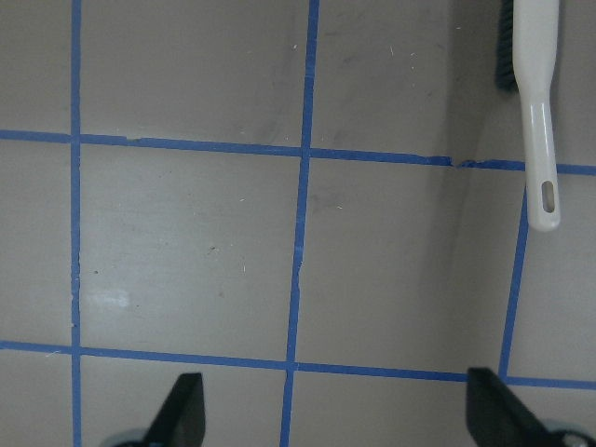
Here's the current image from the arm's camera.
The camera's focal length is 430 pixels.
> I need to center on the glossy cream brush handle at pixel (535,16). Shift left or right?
Right
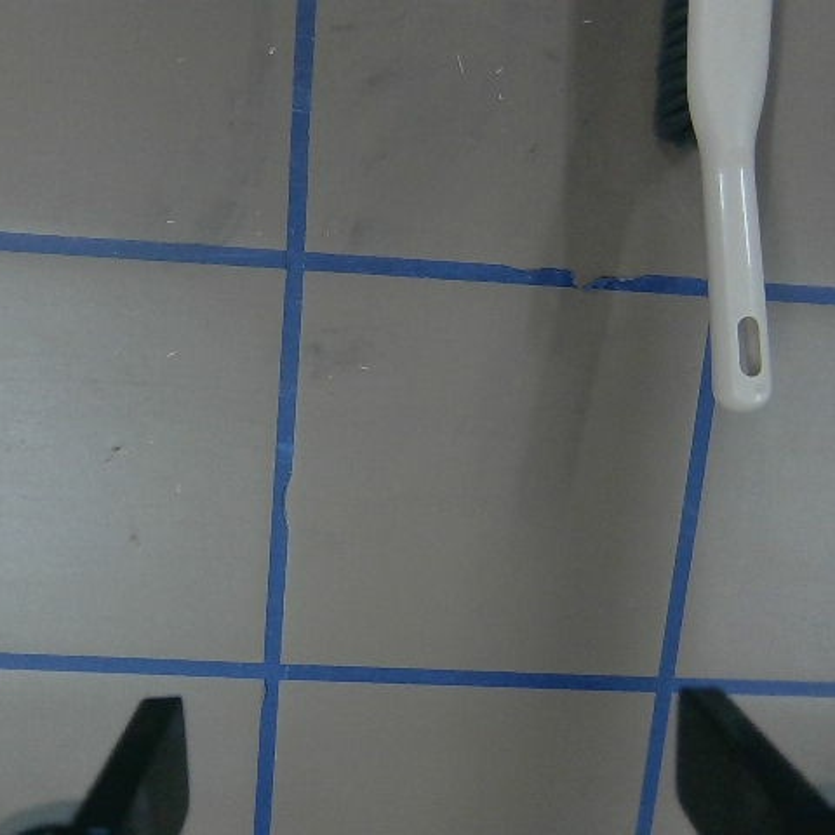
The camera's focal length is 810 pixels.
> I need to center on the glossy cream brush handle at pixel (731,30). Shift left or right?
Right
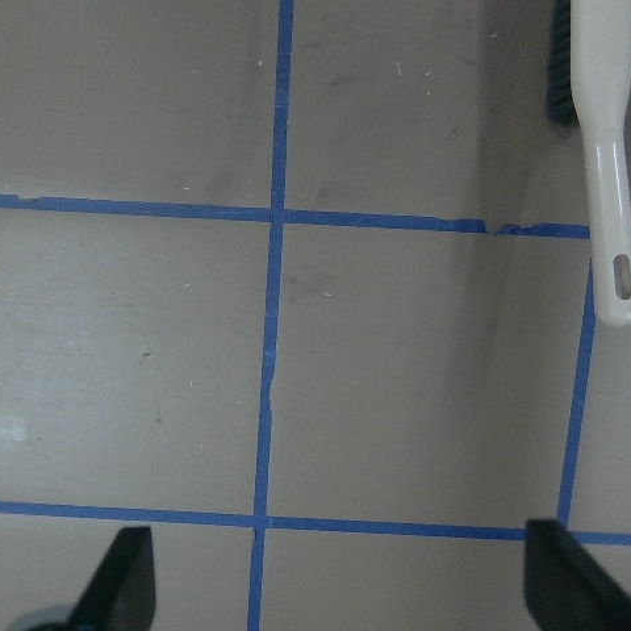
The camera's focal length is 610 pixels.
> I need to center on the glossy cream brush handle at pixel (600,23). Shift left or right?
Right
